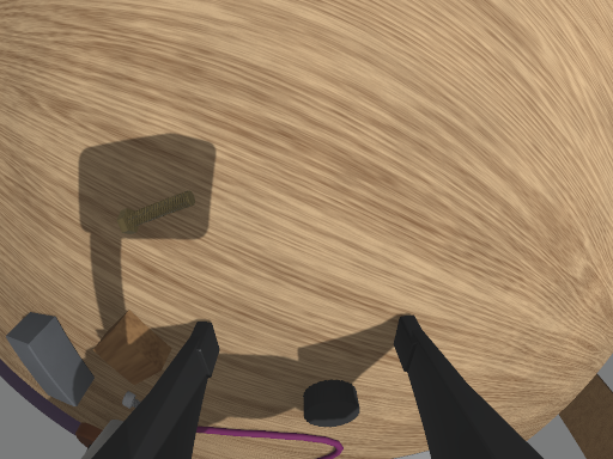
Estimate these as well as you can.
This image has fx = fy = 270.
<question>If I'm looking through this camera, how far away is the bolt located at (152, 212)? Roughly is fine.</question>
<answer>Approx. 0.09 m.</answer>
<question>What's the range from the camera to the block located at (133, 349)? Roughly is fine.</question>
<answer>Approx. 0.10 m.</answer>
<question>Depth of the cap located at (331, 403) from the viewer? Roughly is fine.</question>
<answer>Approx. 0.12 m.</answer>
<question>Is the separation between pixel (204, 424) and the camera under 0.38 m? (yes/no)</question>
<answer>Yes.</answer>
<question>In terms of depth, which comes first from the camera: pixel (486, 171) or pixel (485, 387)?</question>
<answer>Pixel (486, 171).</answer>
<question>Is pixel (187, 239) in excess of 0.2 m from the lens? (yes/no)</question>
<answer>No.</answer>
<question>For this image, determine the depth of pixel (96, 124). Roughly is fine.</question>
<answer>Approx. 0.08 m.</answer>
